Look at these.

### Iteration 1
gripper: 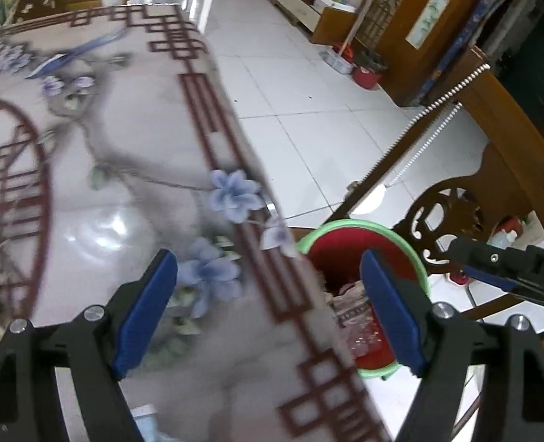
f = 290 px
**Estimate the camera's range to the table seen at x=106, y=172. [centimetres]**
27 centimetres

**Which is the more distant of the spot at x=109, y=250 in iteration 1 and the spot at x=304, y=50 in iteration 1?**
the spot at x=304, y=50 in iteration 1

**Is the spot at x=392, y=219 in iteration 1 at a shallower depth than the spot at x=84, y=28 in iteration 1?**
no


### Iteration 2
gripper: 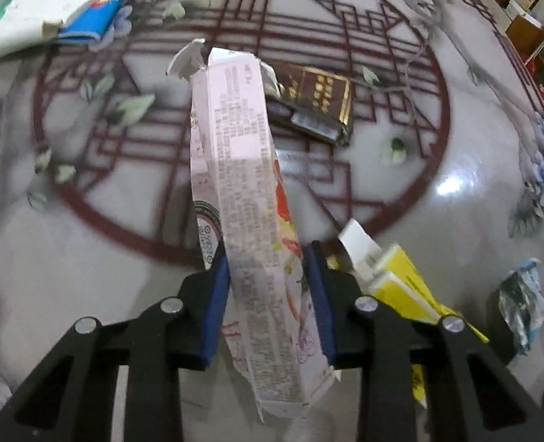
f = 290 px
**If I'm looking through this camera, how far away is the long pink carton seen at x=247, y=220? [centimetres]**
11 centimetres

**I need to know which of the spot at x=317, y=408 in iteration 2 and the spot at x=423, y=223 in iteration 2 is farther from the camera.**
the spot at x=423, y=223 in iteration 2

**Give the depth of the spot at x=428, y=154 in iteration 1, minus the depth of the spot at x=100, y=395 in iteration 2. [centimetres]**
178 centimetres

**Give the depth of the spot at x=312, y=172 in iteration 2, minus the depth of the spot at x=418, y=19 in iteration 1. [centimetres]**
-138 centimetres

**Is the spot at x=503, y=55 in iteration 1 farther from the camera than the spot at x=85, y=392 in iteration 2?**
yes

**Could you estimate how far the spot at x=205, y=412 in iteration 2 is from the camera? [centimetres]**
15 centimetres

